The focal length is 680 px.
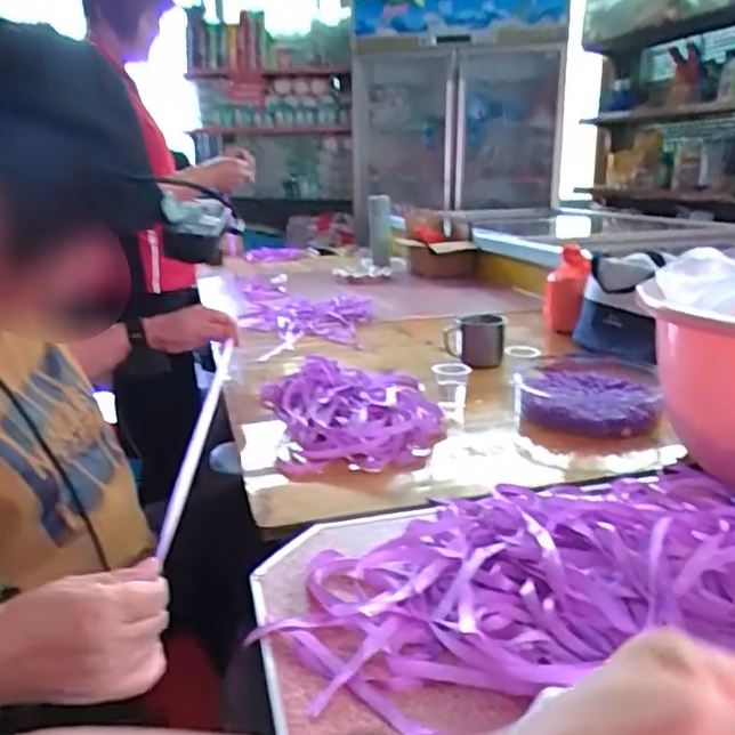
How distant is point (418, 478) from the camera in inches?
30.75

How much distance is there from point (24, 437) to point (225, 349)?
1.418ft

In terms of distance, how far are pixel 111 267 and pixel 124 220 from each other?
0.202m

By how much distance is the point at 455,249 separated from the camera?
217.4 cm

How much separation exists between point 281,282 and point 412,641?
5.446 ft

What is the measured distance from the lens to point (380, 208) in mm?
2556

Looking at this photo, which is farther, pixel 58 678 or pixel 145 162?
pixel 145 162

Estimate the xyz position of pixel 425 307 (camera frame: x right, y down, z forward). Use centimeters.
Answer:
(16.6, -17.3, 197.0)

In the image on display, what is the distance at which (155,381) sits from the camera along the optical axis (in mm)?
1030

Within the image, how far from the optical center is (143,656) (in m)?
0.450

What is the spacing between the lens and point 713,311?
626mm

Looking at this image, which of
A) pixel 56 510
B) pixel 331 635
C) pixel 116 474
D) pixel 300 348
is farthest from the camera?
pixel 300 348

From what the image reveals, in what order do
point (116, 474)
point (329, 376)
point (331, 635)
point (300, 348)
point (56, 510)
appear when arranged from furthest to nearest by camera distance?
point (300, 348) > point (329, 376) > point (116, 474) > point (56, 510) > point (331, 635)

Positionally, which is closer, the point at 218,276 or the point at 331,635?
the point at 331,635

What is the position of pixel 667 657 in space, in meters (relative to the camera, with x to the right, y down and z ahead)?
(0.090, 0.088, 0.206)

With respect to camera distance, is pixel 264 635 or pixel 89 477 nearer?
pixel 264 635

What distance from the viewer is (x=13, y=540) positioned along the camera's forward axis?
594 millimetres

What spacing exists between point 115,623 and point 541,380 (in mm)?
760

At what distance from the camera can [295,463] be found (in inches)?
31.19

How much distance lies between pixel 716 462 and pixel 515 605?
1.072 feet

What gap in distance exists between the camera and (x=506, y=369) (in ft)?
3.642

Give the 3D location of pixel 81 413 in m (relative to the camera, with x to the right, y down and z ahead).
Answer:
(-0.303, 0.049, 0.723)
